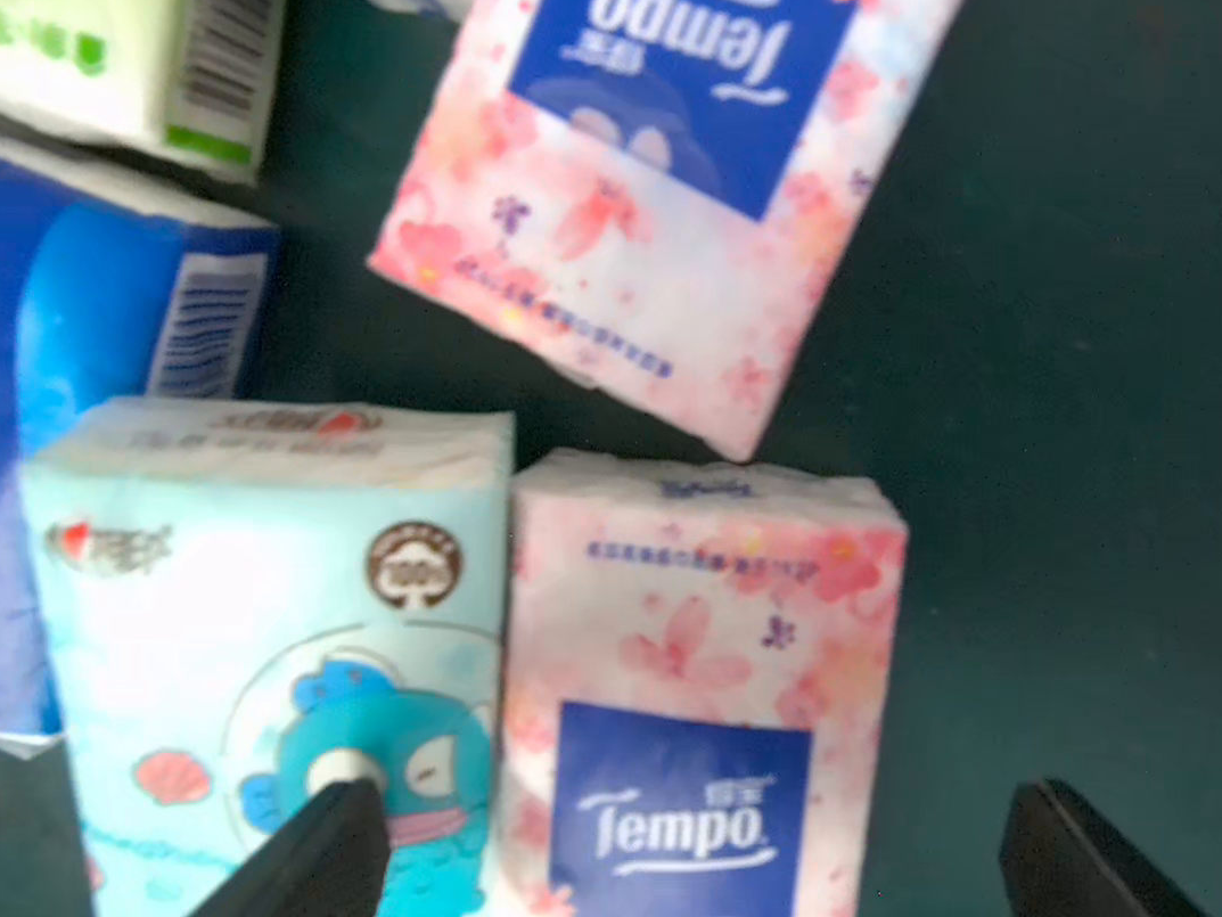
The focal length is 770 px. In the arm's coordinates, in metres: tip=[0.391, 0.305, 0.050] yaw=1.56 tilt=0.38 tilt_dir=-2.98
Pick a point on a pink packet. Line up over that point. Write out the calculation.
Pink packet: pixel (696, 633)
Going straight down, the gripper lands at: (703, 810)
Error right in the picture ~ -0.001 m
Error up in the picture ~ 0.023 m
Picture right, in the arm's axes = (cos(yaw), sin(yaw)) = (cos(1.56), sin(1.56)) = (0.011, 1.000)
Picture up, in the arm's axes = (-sin(yaw), cos(yaw)) = (-1.000, 0.011)
Move = error right * picture right + error up * picture up = -0.001 * (0.011, 1.000) + 0.023 * (-1.000, 0.011) = (-0.023, -0.001) m
Target = tip + move = (0.391, 0.305) + (-0.023, -0.001) = (0.368, 0.304) m
Length of the move = sqrt((-0.023)**2 + (-0.001)**2) = 0.023 m
Lined up already (within 0.02 m)? 0.023 >= 0.02, so no
